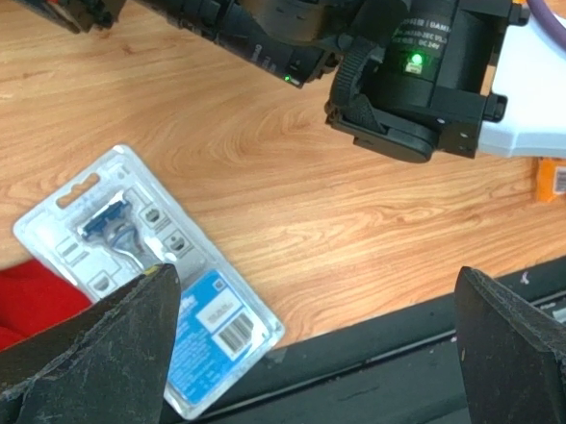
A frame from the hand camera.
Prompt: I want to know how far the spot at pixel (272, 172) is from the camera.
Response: 20.2 in.

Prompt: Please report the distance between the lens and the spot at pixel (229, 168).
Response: It's 19.9 in away.

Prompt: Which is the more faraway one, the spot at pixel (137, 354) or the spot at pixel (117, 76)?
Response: It's the spot at pixel (117, 76).

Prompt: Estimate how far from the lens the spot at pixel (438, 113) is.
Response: It's roughly 10.9 in from the lens.

